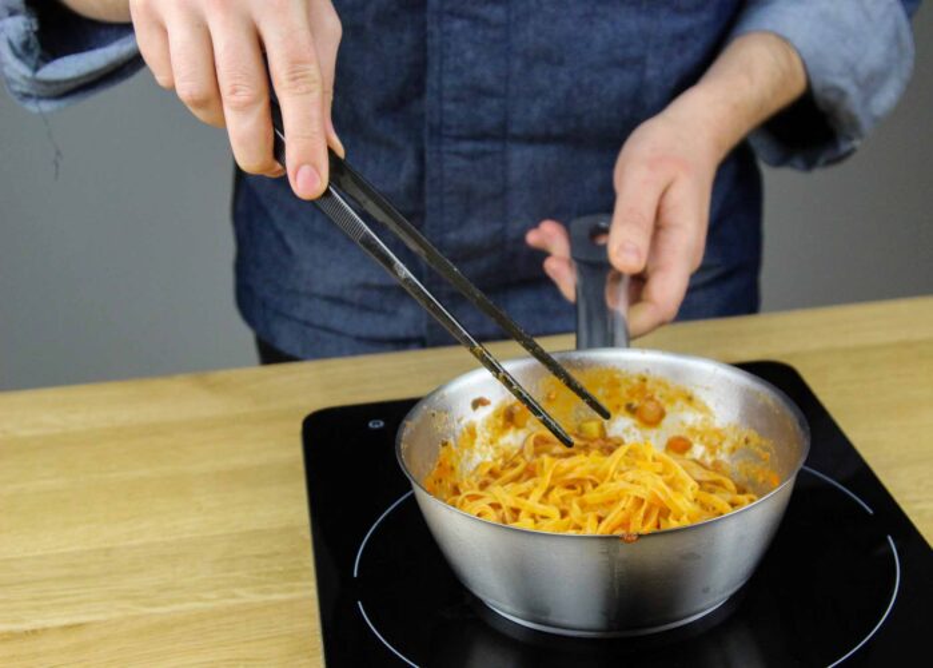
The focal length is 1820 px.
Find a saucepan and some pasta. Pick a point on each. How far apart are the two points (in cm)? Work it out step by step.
Saucepan: at (609, 563), depth ≈ 82.9 cm
Pasta: at (587, 485), depth ≈ 95.1 cm
Difference in the image plane ≈ 2.5 cm
Depth difference = 95.1 - 82.9 = 12.2 cm
Total distance = √(difference in the image plane² + depth difference²) = √(2.5² + 12.2²) = 12.5 cm
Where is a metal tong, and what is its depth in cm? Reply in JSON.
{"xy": [438, 265], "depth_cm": 90.9}
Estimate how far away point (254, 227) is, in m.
1.415
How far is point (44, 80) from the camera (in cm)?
118.4
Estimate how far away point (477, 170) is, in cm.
128.3
